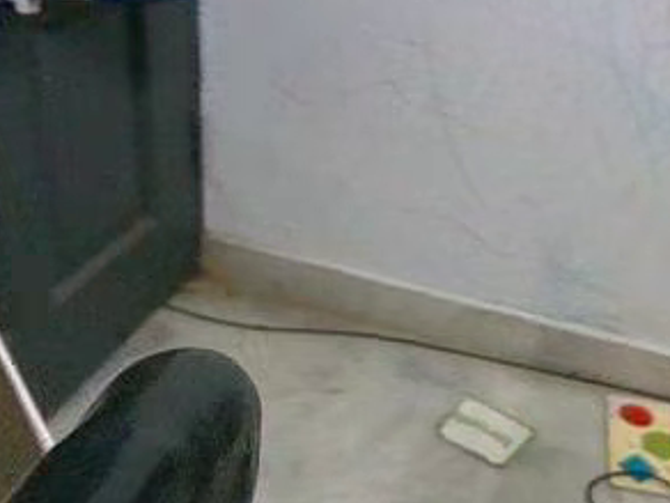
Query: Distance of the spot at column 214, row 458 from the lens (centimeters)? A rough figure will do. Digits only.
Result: 9
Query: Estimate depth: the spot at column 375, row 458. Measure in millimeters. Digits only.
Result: 1147
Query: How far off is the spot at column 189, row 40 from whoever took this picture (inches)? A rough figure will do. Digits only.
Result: 51
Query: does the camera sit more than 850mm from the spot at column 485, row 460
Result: yes
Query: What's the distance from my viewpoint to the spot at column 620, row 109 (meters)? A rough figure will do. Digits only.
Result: 1.16
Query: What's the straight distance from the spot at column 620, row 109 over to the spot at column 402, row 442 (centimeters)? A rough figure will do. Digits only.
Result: 50
